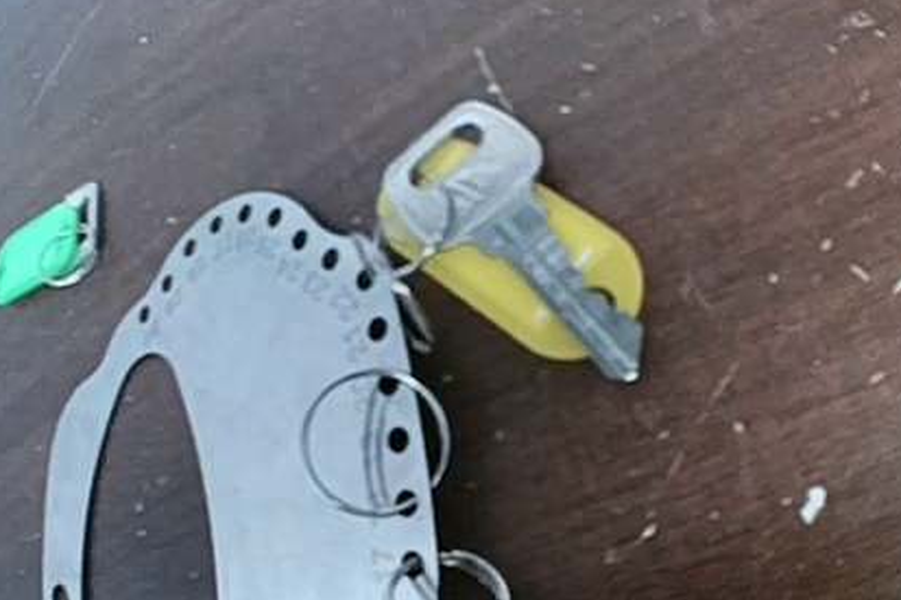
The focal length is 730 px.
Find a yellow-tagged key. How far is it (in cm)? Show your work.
Location: (430, 206)
Endpoints: (482, 312), (566, 198)
Apparent size = sqrt((566 - 482)^2 + (312 - 198)^2) = 142 px
True size: about 2.1 cm
Depth = focal length * true size / apparent size = 730 * 2.1 / 142 = 10.8 cm
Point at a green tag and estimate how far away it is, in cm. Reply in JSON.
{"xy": [38, 254], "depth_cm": 17.8}
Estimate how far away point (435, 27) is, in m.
0.13
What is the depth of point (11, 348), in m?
0.18
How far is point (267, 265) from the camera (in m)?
0.14
